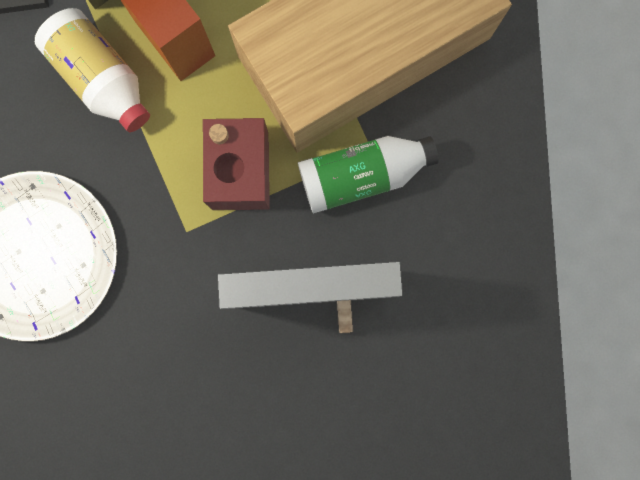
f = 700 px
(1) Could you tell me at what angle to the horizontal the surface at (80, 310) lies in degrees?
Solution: 26
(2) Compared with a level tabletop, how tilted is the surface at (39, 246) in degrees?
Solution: 0
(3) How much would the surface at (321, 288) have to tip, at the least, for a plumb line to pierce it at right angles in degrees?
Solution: 0
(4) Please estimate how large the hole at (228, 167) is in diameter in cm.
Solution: 3.1
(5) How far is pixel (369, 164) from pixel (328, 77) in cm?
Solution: 9.6
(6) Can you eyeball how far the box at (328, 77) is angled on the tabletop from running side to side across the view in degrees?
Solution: 31
